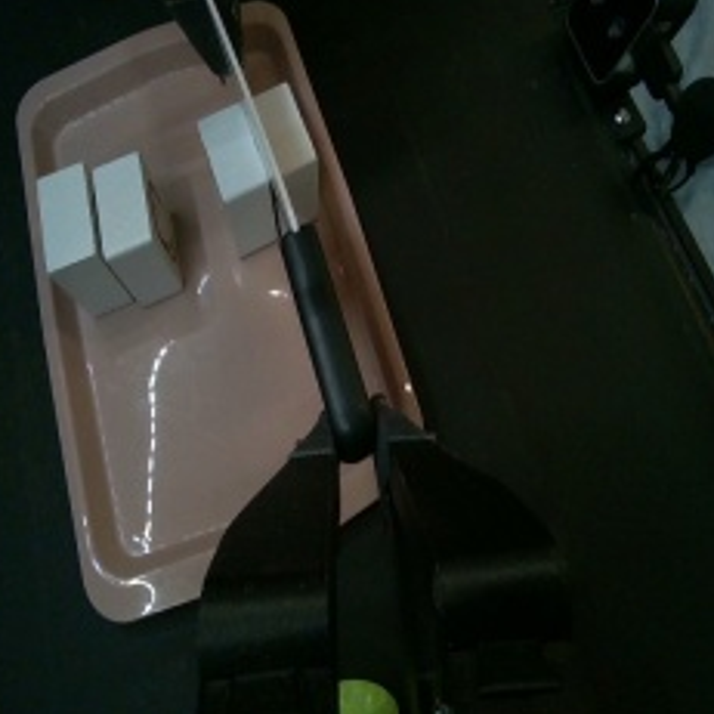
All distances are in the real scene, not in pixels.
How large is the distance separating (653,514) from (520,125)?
15.9 cm

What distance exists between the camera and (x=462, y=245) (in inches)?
9.55

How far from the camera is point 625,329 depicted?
0.766 ft

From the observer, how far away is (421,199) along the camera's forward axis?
24.9 cm

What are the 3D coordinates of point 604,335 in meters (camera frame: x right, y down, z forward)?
(0.118, -0.008, 0.232)

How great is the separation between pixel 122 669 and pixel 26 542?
60mm

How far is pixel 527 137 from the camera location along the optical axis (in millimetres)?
259

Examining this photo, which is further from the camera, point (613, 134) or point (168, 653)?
point (613, 134)

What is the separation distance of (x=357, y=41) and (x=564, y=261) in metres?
0.15

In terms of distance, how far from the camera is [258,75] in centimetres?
27.1

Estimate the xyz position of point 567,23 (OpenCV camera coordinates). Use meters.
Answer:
(0.115, -0.137, 0.265)

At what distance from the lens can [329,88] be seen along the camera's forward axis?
0.873 feet

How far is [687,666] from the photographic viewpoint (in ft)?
0.64

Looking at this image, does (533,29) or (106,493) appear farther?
(533,29)

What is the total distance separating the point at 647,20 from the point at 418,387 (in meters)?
0.16

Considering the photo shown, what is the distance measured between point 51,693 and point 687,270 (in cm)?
32.1

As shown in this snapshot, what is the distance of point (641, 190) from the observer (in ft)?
0.83

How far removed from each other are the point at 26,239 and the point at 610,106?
31.3cm

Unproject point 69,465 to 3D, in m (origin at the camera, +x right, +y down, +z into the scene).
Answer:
(-0.122, 0.034, 0.202)

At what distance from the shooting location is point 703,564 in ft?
0.68

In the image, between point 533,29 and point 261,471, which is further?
point 533,29
